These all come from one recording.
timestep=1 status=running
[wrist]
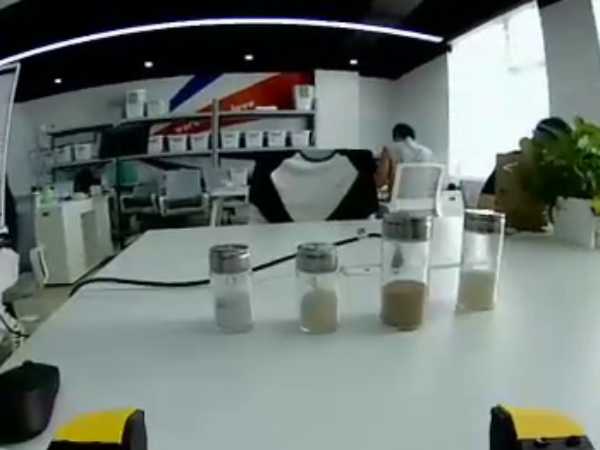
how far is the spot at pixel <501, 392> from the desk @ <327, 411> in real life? about 0.142 m
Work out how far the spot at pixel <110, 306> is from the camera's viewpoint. about 0.441 m
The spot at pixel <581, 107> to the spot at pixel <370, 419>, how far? about 2.974 m
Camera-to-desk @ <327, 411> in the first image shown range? about 0.237 m
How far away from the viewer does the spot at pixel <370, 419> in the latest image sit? about 0.224 m
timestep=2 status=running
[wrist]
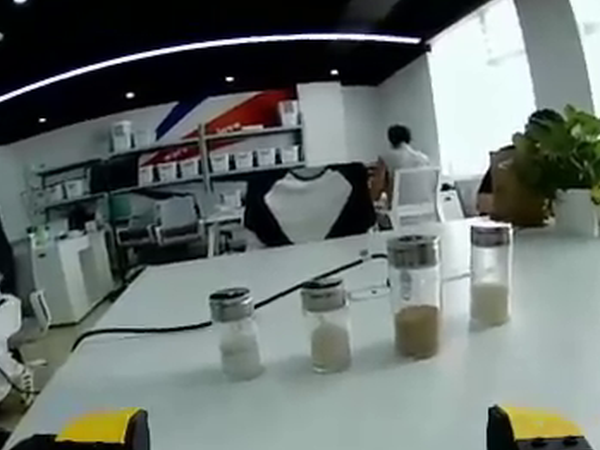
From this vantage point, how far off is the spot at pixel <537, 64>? about 2.314 m
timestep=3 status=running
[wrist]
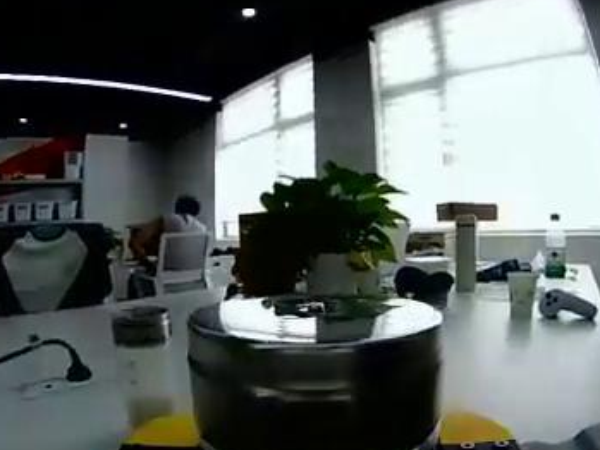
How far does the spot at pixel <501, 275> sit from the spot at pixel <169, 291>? about 2.166 m
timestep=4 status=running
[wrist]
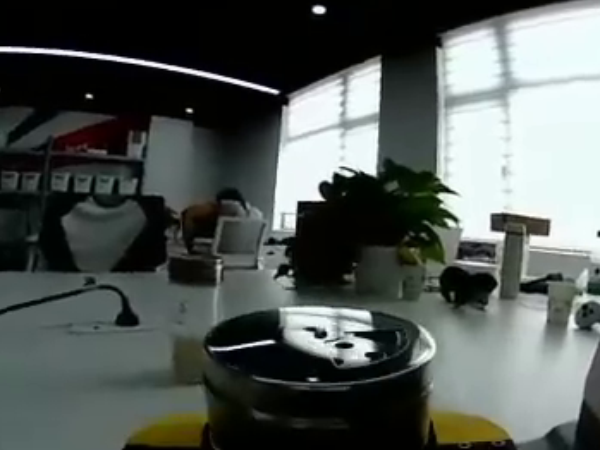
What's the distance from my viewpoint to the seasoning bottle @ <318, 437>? about 0.069 m
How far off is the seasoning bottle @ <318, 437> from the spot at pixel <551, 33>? about 2.893 m
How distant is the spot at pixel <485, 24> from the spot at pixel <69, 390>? about 3.136 m
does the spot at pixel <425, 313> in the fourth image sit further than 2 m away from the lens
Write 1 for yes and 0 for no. 0
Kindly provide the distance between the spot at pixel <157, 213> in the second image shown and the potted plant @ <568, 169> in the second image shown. about 4.773 m
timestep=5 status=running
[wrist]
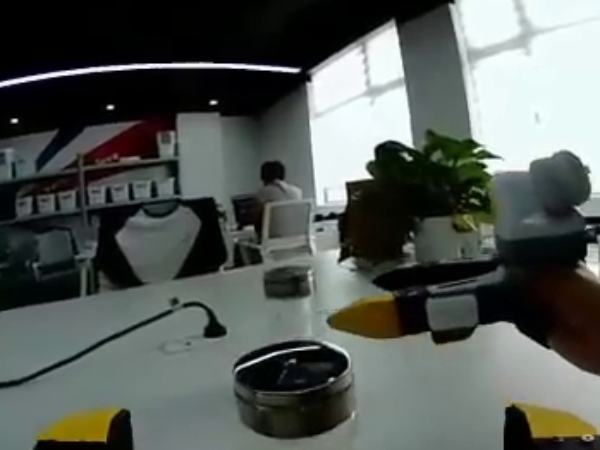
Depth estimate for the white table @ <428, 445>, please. about 0.230 m
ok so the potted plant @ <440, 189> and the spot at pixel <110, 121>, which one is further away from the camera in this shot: the spot at pixel <110, 121>
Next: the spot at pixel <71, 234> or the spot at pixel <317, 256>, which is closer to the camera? the spot at pixel <317, 256>
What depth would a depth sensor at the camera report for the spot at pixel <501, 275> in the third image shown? about 1.069 m
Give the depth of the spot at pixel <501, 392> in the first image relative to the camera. about 0.235 m
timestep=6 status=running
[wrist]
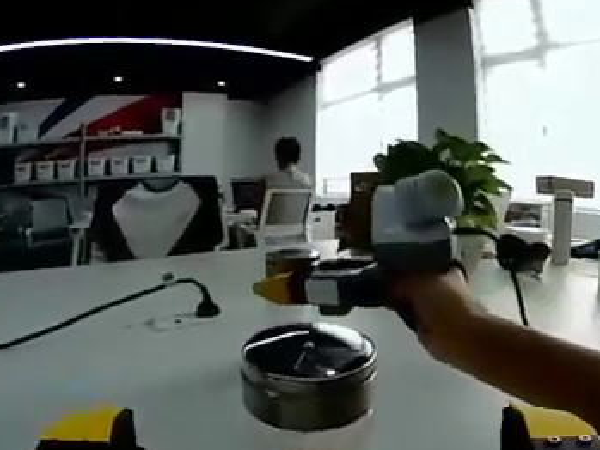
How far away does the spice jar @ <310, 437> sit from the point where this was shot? about 0.116 m
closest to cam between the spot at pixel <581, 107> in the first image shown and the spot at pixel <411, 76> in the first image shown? the spot at pixel <581, 107> in the first image shown
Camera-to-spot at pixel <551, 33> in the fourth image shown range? about 1.848 m
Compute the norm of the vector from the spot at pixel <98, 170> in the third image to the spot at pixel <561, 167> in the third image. about 5.175 m
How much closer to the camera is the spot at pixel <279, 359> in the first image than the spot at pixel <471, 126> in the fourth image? 2.117 m
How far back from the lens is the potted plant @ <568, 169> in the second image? about 0.761 m
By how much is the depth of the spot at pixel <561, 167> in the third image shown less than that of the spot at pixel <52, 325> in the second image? 0.915 m
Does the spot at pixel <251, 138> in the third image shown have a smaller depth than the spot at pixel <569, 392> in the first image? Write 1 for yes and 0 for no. 0
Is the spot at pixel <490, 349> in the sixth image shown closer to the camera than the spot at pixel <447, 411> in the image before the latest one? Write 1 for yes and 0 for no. 1
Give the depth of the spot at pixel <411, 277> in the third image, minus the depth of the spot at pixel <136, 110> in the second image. -4.021 m
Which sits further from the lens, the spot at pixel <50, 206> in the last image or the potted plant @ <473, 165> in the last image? the spot at pixel <50, 206> in the last image
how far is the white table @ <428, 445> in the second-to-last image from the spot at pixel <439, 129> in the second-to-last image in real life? about 2.834 m
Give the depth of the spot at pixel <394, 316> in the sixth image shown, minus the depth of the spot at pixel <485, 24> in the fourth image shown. -1.746 m
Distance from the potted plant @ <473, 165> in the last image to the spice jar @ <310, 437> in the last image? about 0.915 m
